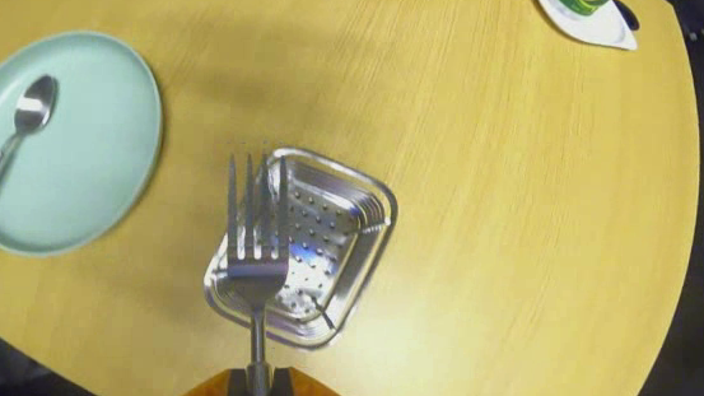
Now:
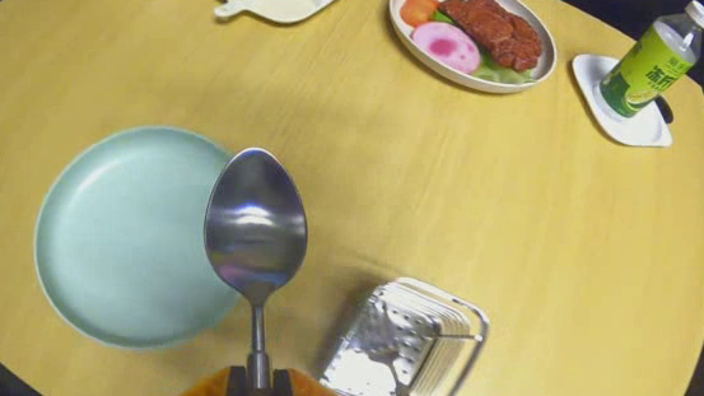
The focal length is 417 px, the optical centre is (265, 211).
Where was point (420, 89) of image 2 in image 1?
out of view
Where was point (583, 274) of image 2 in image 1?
[537, 169]
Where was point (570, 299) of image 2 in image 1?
[524, 196]
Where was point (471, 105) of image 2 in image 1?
out of view
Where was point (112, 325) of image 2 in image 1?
[33, 237]
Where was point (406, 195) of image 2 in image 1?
[327, 82]
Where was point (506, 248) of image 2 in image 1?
[443, 137]
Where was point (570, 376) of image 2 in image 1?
[531, 284]
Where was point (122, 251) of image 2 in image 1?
[39, 162]
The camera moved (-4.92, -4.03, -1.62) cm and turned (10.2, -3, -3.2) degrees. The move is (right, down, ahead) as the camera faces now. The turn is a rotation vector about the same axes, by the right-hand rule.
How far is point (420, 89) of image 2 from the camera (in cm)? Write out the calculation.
Same point in image 1: out of view, so can't triangulate
Estimated depth ≈ 37.6 cm
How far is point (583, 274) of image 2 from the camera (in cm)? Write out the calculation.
Same point in image 1: (537, 169)
Lens distortion: too large to triangulate
Estimated depth ≈ 28.7 cm
